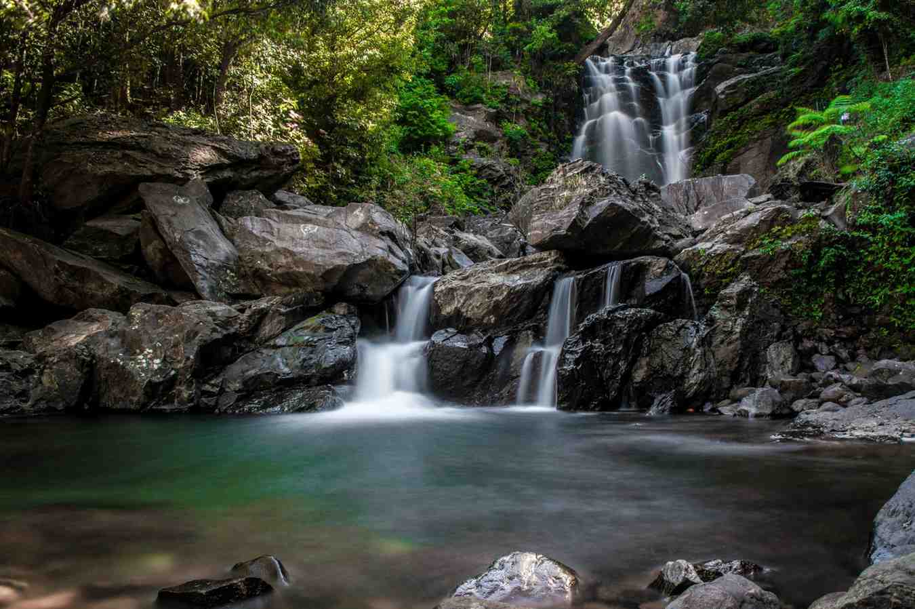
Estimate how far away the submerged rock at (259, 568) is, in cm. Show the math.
Edge pixels: (231, 567), (290, 581)
True span ≈ 32.8 cm
Span in pixels = √((290 − 231)² + (581 − 567)²) = 61 px
Focal length ≈ 580 px
Depth = focal length × true span ÷ span in pixels = 580 × 32.8 ÷ 61 = 311.9 cm
